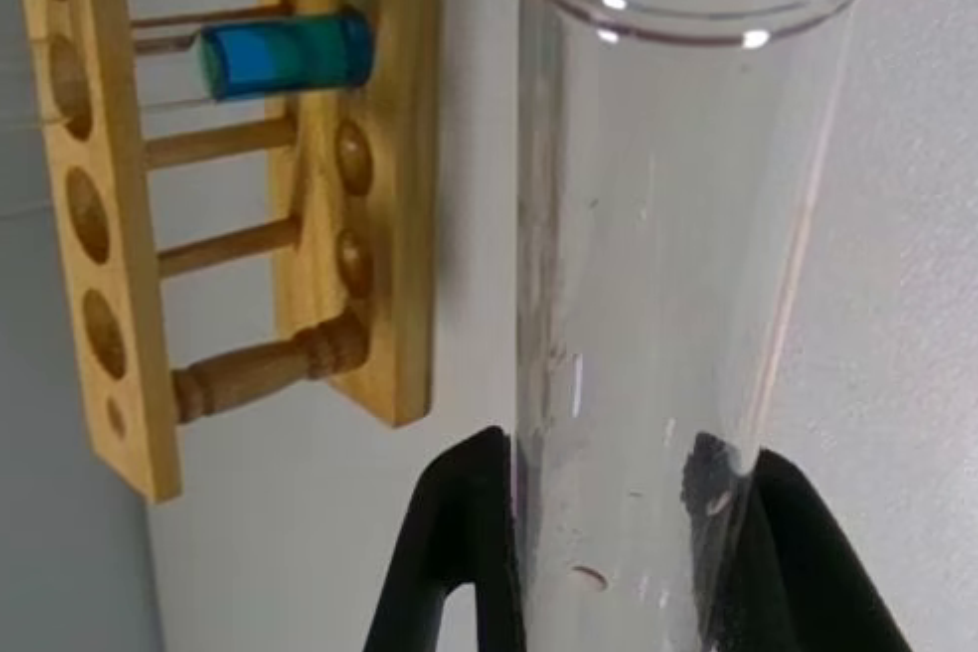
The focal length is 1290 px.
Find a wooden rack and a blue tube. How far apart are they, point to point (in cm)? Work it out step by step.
Wooden rack: pixel (346, 144), depth ≈ 34.3 cm
Blue tube: pixel (303, 54), depth ≈ 30.6 cm
Offset across the image ≈ 1.2 cm
Depth offset = 34.3 - 30.6 = 3.7 cm
Distance = √(offset across the image² + depth offset²) = √(1.2² + 3.7²) = 3.9 cm
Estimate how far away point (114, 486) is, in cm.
60.3
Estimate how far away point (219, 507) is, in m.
0.536
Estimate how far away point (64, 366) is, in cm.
55.9
